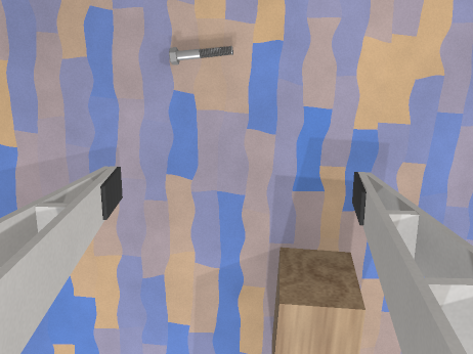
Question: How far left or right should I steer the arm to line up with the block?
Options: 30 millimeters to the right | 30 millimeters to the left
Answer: 30 millimeters to the right

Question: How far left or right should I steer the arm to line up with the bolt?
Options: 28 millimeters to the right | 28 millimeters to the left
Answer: 28 millimeters to the left

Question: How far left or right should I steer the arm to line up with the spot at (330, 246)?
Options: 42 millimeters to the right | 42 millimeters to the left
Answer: 42 millimeters to the right

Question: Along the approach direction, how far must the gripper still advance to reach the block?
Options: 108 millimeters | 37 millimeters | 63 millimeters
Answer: 63 millimeters

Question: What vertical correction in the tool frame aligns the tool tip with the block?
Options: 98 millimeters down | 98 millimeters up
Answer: 98 millimeters down

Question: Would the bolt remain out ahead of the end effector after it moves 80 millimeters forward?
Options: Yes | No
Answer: Yes

